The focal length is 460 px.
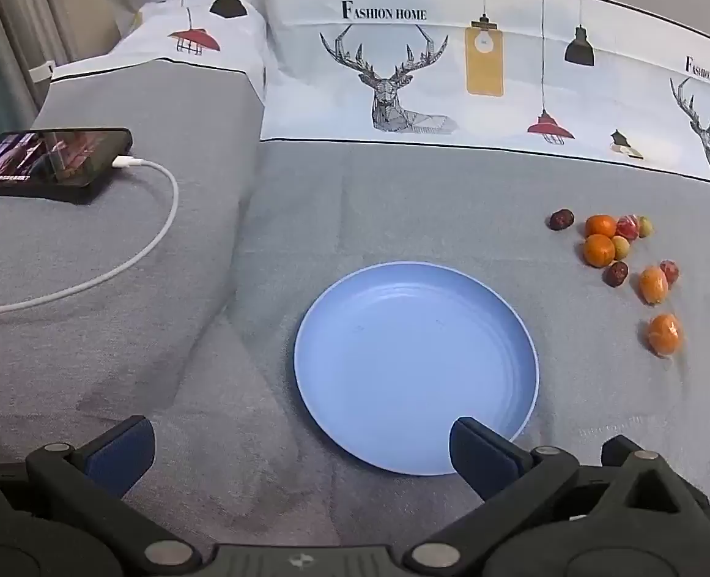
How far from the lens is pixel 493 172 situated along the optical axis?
562 mm

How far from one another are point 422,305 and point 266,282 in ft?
0.49

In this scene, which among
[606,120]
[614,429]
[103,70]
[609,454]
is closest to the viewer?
[609,454]

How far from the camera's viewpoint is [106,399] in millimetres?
219

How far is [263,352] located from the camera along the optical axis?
37.8 centimetres

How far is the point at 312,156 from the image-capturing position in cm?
56.6

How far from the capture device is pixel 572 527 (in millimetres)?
63

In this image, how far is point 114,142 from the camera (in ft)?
0.98

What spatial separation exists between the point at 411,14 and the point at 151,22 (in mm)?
374

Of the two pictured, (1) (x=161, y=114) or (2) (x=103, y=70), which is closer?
(1) (x=161, y=114)

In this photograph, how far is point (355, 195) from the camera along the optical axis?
1.707 feet

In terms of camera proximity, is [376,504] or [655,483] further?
[376,504]

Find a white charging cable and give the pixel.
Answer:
(123, 268)

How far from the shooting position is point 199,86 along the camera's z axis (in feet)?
1.38

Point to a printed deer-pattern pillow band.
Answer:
[398,79]

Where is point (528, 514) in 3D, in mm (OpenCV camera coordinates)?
(32, 39, 70)

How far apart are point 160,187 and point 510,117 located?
1.768 ft

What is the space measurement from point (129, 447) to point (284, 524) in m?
0.19

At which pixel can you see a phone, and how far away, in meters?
(43, 164), 0.279 meters

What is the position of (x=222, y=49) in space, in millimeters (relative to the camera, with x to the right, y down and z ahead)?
(-157, -302, 497)

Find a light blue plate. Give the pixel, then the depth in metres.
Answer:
(380,330), 0.392 metres
